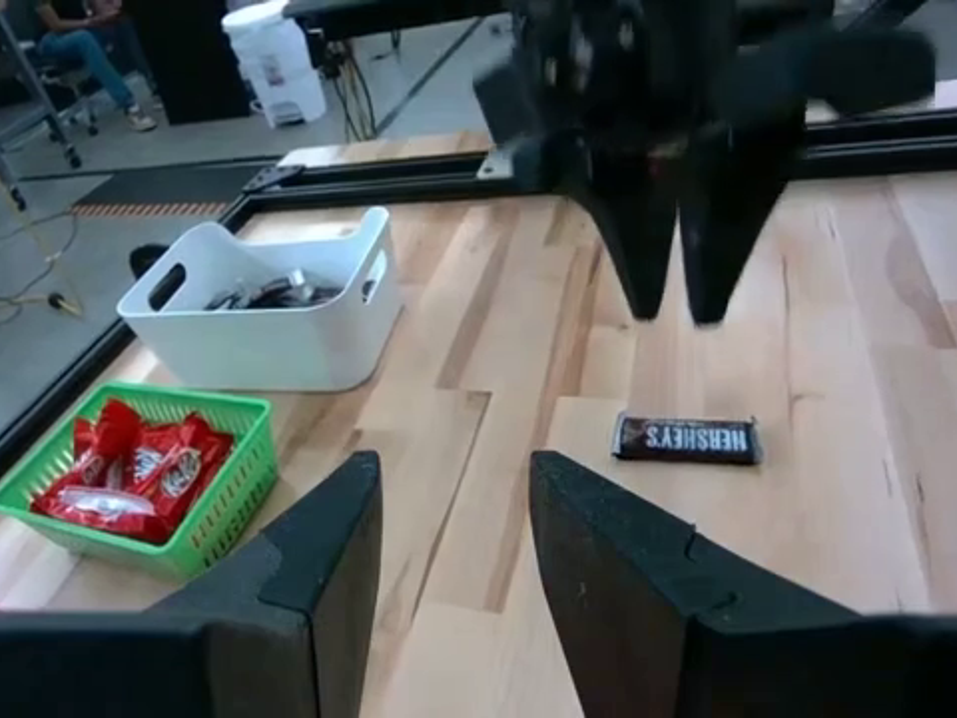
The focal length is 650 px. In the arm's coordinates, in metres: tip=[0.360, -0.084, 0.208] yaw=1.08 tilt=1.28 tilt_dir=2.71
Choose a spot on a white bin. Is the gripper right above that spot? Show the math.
White bin: at (258, 350)
Where the gripper would land: below the picture
Error right in the picture ~ -0.144 m
Error up in the picture ~ 0.299 m
Picture right, in the arm's axes = (cos(yaw), sin(yaw)) = (cos(1.08), sin(1.08)) = (0.471, 0.882)
Picture up, in the arm's axes = (-sin(yaw), cos(yaw)) = (-0.882, 0.471)
Move = error right * picture right + error up * picture up = -0.144 * (0.471, 0.882) + 0.299 * (-0.882, 0.471) = (-0.332, 0.014) m
Goal = tip + move = (0.360, -0.084) + (-0.332, 0.014) = (0.028, -0.070) m
Distance to move = sqrt((-0.332)**2 + 0.014**2) = 0.332 m
Lined up (within 0.02 m)? 0.332 >= 0.02, so no
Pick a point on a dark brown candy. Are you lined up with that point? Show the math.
Dark brown candy: at (652, 439)
Where the gripper would land: below the picture
Error right in the picture ~ 0.099 m
Error up in the picture ~ 0.190 m
Picture right, in the arm's axes = (cos(yaw), sin(yaw)) = (cos(1.08), sin(1.08)) = (0.471, 0.882)
Picture up, in the arm's axes = (-sin(yaw), cos(yaw)) = (-0.882, 0.471)
Move = error right * picture right + error up * picture up = 0.099 * (0.471, 0.882) + 0.190 * (-0.882, 0.471) = (-0.121, 0.177) m
Goal = tip + move = (0.360, -0.084) + (-0.121, 0.177) = (0.239, 0.093) m
Distance to move = sqrt((-0.121)**2 + 0.177**2) = 0.214 m
Lined up (within 0.02 m)? 0.214 >= 0.02, so no
